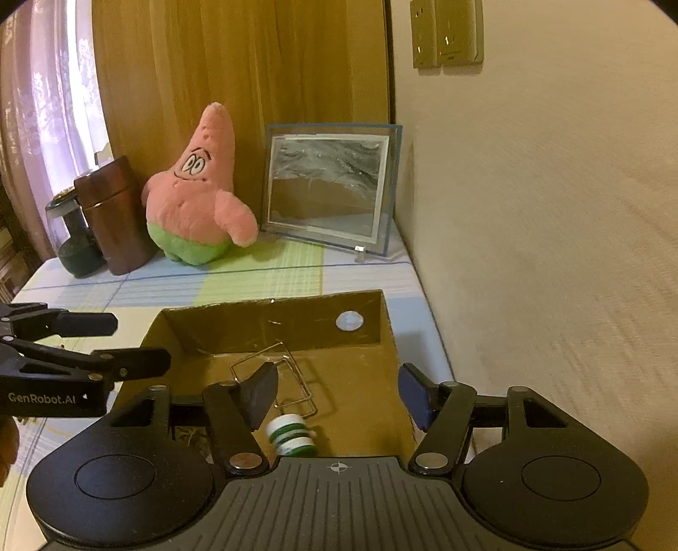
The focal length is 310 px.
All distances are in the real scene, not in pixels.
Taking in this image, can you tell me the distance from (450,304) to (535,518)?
10.30 inches

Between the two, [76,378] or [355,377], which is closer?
[76,378]

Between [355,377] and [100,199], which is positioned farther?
[100,199]

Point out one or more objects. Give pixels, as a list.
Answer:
- cardboard box (383, 334)

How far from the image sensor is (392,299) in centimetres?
36.2

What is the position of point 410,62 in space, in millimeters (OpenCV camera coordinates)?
(89, -277, 303)

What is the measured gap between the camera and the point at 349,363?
289 millimetres

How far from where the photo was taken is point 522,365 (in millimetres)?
156

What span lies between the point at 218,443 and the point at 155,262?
0.519 m

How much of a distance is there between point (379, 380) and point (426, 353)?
0.060m

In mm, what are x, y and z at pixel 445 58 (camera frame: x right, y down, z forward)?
(88, -191, 196)

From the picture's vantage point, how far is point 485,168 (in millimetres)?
184

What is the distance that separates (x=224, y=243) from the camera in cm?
44.5

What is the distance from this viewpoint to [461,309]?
0.256m

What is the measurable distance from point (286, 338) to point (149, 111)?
0.454 meters

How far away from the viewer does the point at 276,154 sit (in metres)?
0.443

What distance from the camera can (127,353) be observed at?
145mm

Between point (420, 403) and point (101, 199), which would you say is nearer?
point (420, 403)
